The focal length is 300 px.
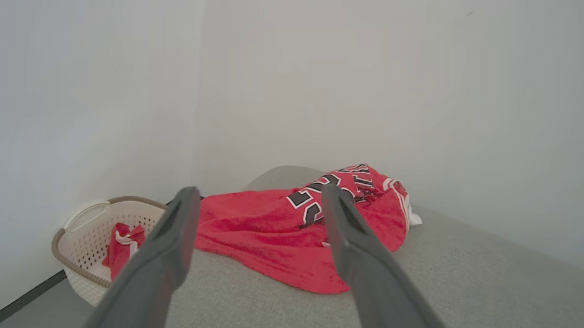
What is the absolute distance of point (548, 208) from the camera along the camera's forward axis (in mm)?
654

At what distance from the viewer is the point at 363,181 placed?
458 millimetres

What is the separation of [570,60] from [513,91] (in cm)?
9.9

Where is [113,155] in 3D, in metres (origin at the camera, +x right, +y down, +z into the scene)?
(-0.426, -0.022, 0.687)

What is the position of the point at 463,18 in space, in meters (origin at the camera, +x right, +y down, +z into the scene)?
(0.325, -0.277, 0.591)

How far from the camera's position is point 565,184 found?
63.0cm

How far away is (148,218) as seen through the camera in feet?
2.49

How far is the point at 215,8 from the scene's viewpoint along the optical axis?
2.508ft

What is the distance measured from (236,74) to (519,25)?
2.017 ft

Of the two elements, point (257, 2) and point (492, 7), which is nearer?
point (492, 7)

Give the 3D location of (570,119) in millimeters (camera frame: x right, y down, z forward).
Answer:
(526, -84, 592)

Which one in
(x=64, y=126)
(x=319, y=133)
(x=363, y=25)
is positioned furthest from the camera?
(x=319, y=133)

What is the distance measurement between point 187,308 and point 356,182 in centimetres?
27.7

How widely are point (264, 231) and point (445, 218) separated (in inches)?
13.74

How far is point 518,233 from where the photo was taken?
688 mm

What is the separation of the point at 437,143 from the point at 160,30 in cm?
68.2

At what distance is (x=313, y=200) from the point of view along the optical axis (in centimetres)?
39.9

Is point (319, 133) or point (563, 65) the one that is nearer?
point (563, 65)

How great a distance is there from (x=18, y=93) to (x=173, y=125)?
39.8 cm

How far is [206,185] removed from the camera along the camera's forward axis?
39.41 inches

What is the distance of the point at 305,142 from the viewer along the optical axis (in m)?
0.80

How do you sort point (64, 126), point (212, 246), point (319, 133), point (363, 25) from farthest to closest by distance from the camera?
point (319, 133), point (363, 25), point (64, 126), point (212, 246)

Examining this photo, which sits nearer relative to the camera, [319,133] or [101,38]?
[101,38]
